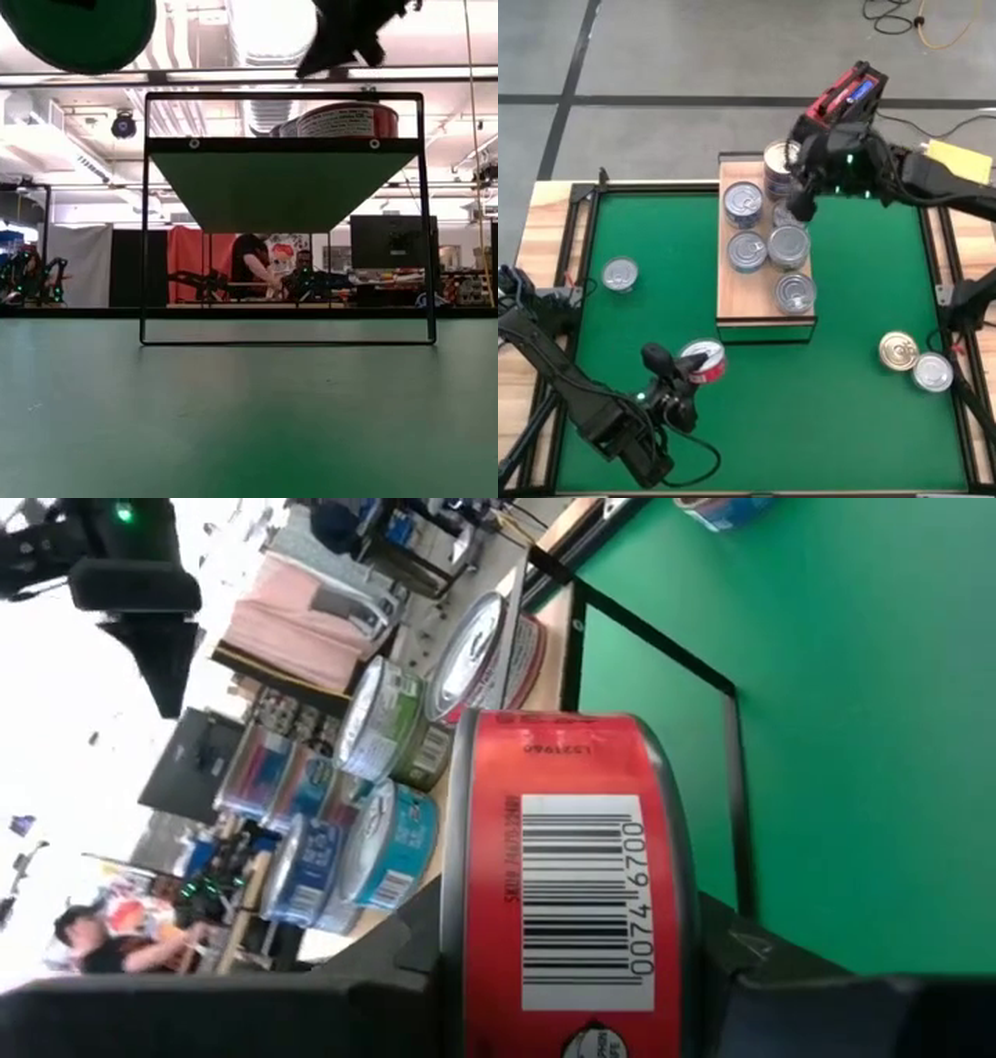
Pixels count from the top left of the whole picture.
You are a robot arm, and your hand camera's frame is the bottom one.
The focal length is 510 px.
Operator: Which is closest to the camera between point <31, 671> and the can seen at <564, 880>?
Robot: can seen at <564, 880>
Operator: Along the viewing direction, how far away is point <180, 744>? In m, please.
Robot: 2.92
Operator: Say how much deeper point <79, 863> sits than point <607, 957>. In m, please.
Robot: 3.33
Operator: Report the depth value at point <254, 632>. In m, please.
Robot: 4.35
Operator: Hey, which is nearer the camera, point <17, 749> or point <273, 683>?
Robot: point <17, 749>
